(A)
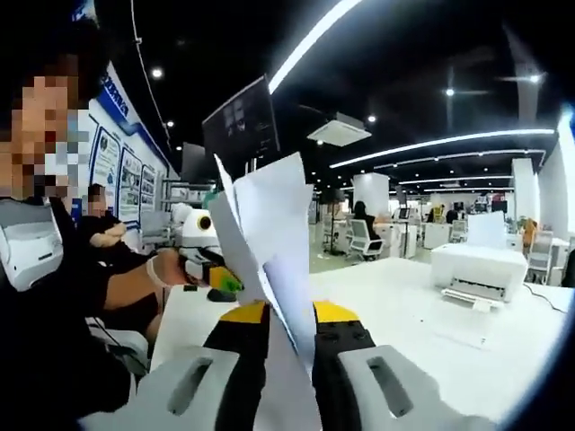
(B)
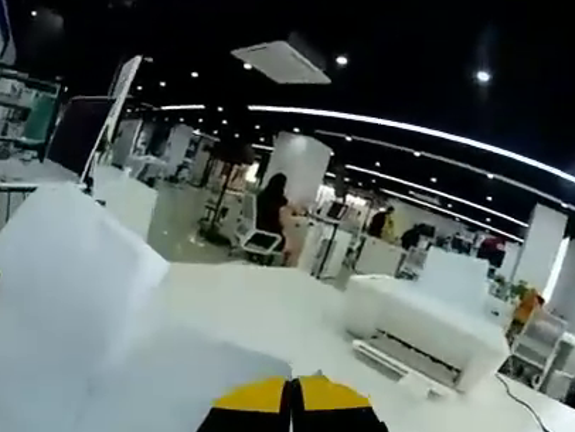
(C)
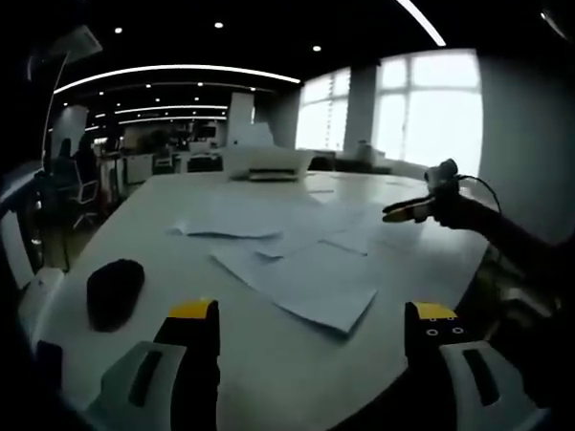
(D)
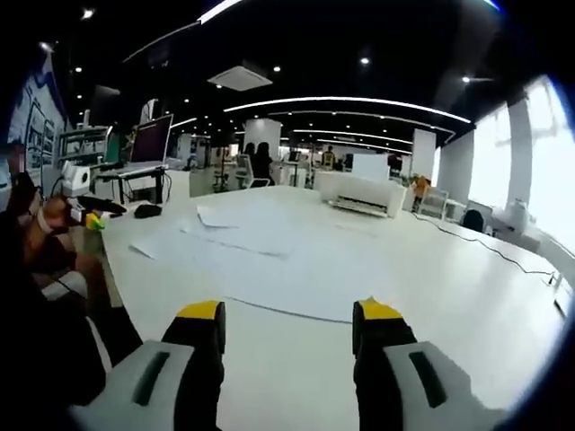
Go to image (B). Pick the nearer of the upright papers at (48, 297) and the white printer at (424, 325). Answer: The upright papers
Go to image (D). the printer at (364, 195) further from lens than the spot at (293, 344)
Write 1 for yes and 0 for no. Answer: 1
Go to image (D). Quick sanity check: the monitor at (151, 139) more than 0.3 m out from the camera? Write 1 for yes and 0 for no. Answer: 1
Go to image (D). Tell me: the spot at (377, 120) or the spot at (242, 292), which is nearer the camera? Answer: The spot at (242, 292)
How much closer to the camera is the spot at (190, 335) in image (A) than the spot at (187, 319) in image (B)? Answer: 0.2 m
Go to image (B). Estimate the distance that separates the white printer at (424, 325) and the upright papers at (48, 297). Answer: Around 0.7 m
